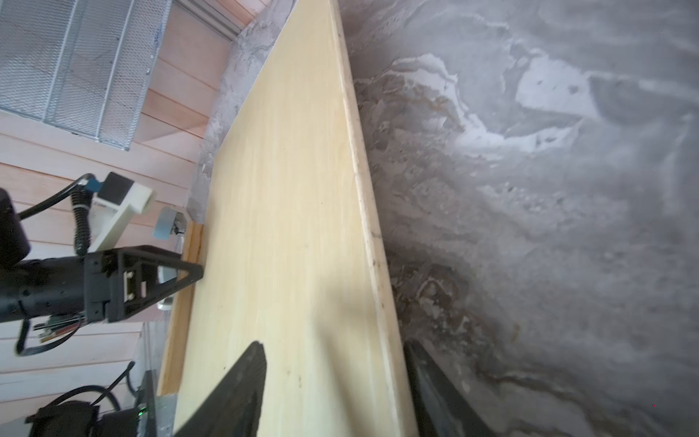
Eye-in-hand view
Depth ordering question: the spot at [472, 351] in front of the spot at [248, 85] relative to the camera?
Answer: yes
What's farther from the viewpoint: the spot at [309, 62] or the spot at [217, 352]?
Answer: the spot at [217, 352]
Could you figure out which of the spot at [380, 100] and the spot at [468, 390] is farther away?
Answer: the spot at [380, 100]
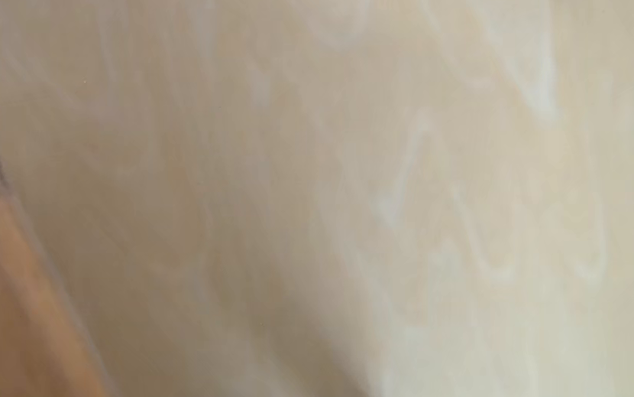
Depth ordering question: the spot at [193, 131] in front of the spot at [441, 336] relative to the camera?
Answer: yes
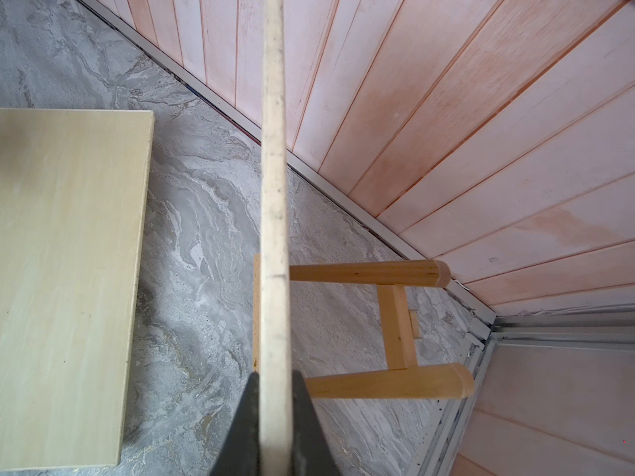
Depth ordering question: the spot at [575, 70] in front of the spot at [16, 45] relative to the camera?
Answer: yes
